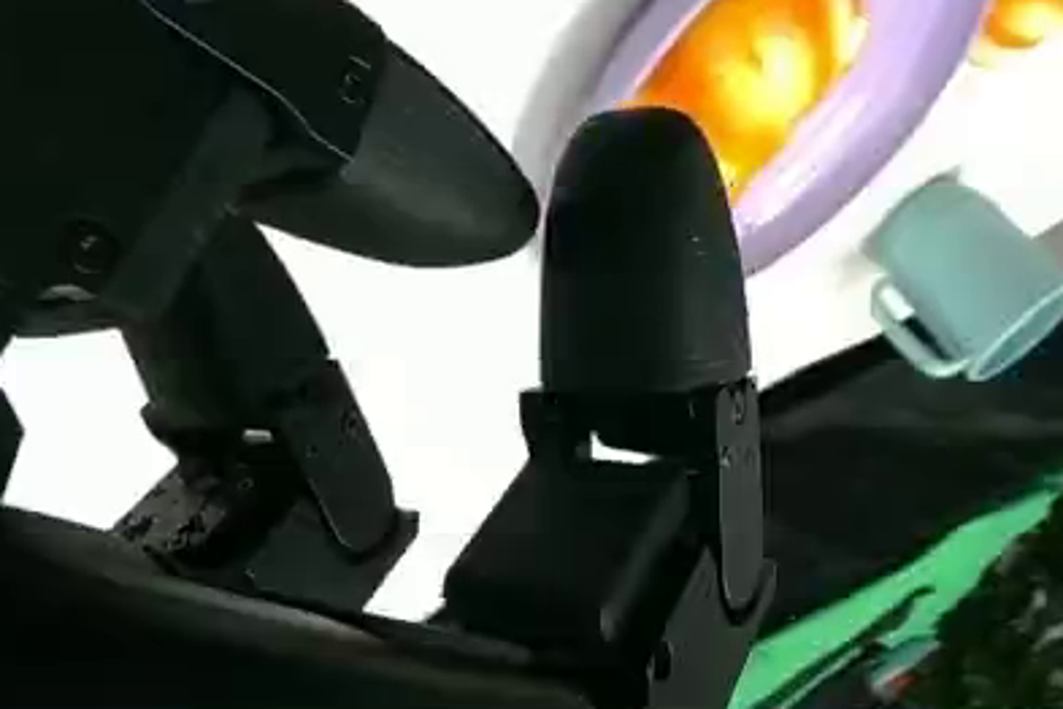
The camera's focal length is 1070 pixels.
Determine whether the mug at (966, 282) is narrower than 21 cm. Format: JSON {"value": true}
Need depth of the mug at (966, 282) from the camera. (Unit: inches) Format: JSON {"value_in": 22.1}
